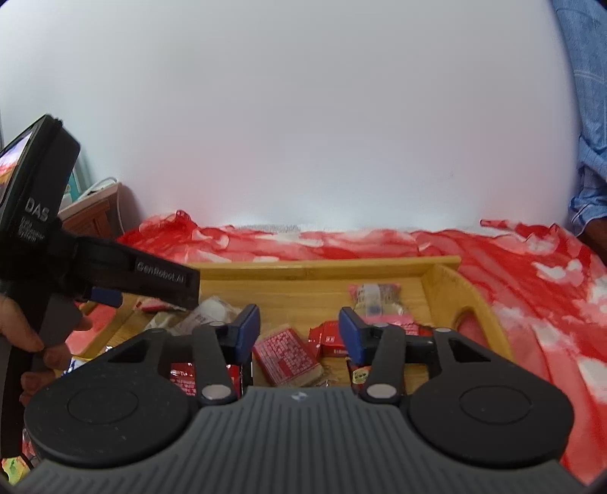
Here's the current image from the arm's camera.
How far is the surface at x=305, y=124 to the surface at x=225, y=289? 29.5 cm.
Let me know the depth of the surface at x=305, y=124. 43.5 cm.
So how far away from us is the surface at x=255, y=129 in this picture? 45.9 cm.
For this image, determine the depth of the surface at x=225, y=289. 28.8 cm.
What depth does the camera see the surface at x=175, y=182 at? 55.0 cm.
Identify whichever of the surface at x=483, y=101 and the surface at x=516, y=317 lies farther from the camera. The surface at x=483, y=101.
